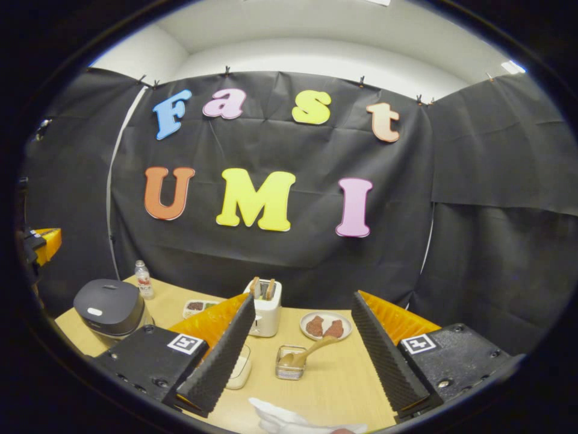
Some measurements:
Q1. Say whether the white toaster at (265, 310) is located less than 32 cm from the camera that shot this.
(A) Yes
(B) No
A1. B

Q2. Tell me whether the point at (424, 166) is closer to the camera than the small bottle at (142, 279).
(A) Yes
(B) No
A2. B

Q3. Let me know the depth of the point at (332, 145).
(A) 27.3 cm
(B) 88.4 cm
(C) 40.4 cm
(D) 59.8 cm
A3. B

Q4. Please give distance of the small bottle at (142, 279) from the white toaster at (265, 310).
(A) 206.4 cm
(B) 105.3 cm
(C) 53.7 cm
(D) 27.4 cm
A4. C

